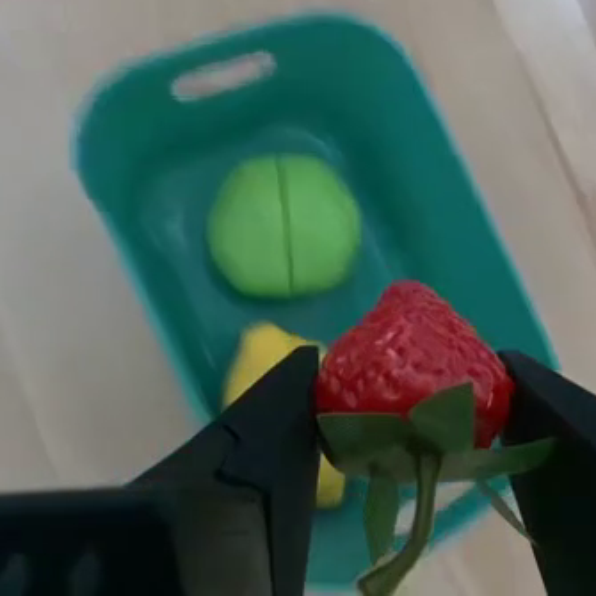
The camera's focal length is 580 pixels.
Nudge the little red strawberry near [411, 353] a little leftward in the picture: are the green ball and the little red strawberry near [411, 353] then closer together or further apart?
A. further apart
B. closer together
B

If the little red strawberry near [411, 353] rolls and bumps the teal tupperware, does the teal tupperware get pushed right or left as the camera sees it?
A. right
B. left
B

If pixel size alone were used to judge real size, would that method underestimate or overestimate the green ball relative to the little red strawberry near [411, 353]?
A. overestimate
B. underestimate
B

